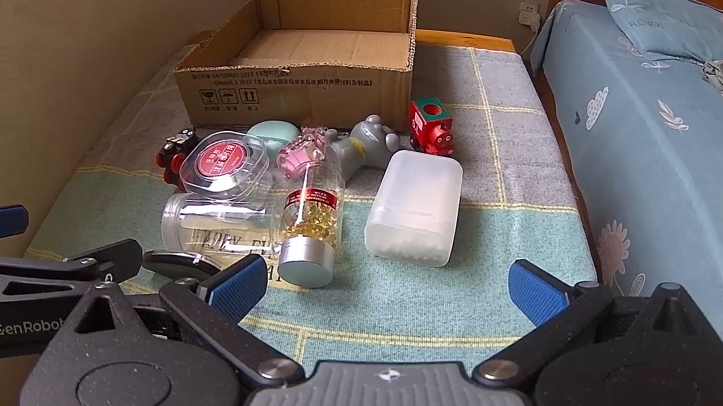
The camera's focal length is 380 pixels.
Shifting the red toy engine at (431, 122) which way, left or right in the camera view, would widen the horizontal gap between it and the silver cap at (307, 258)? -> right
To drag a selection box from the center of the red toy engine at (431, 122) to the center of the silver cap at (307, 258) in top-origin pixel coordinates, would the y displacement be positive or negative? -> positive
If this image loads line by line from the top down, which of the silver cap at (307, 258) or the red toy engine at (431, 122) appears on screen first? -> the red toy engine
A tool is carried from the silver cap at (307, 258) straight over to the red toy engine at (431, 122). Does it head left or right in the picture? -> right
